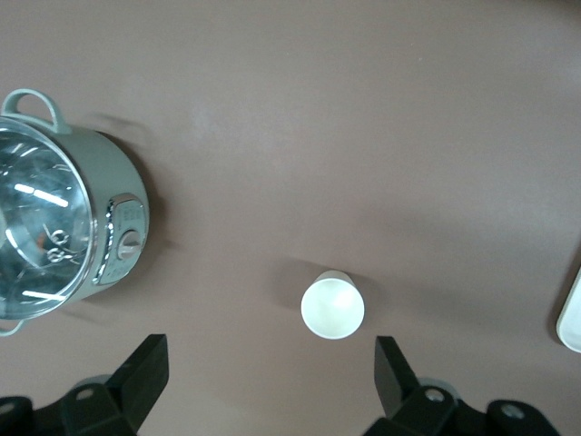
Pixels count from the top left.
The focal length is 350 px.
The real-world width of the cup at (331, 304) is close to 7.7 cm.
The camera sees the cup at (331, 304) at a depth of 44.4 cm.
